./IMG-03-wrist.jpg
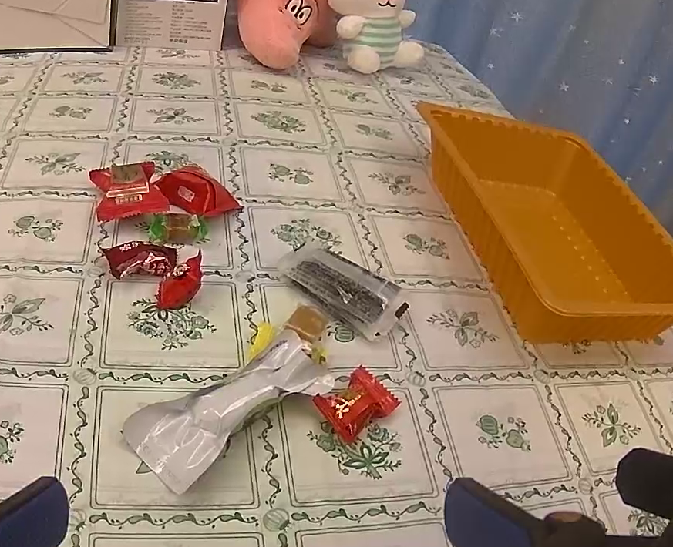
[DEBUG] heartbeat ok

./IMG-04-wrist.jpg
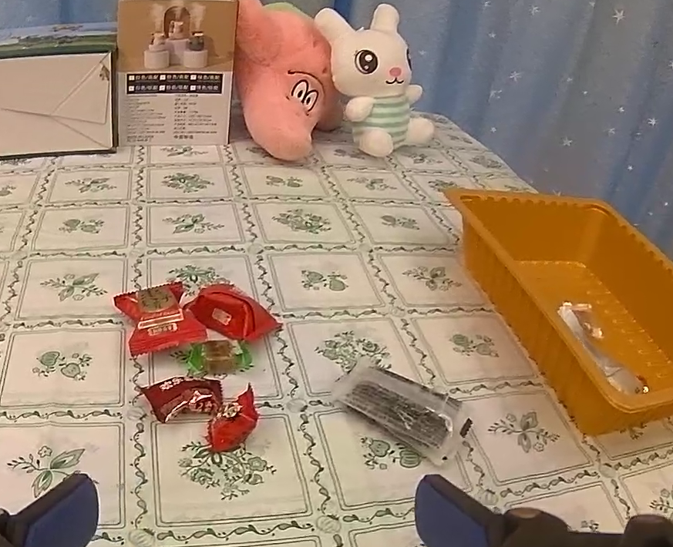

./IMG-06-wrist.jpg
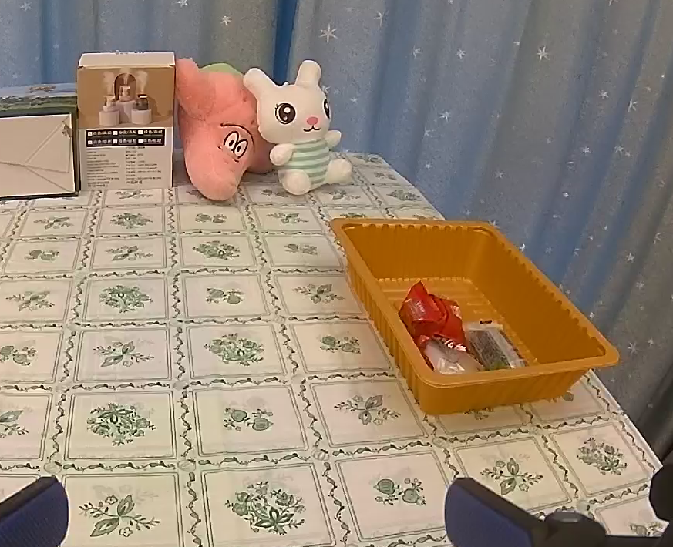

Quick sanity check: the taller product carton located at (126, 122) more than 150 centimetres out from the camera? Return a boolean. False
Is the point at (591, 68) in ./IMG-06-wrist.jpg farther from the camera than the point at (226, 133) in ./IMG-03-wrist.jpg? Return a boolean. True
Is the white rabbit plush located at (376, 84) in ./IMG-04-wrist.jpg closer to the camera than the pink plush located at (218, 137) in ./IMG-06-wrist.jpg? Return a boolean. True
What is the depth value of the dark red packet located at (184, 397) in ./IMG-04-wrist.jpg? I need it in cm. Around 32.2 centimetres
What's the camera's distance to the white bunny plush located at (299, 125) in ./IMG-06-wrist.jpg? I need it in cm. Around 77.7 centimetres
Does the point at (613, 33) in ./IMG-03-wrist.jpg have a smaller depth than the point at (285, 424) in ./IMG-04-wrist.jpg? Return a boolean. False
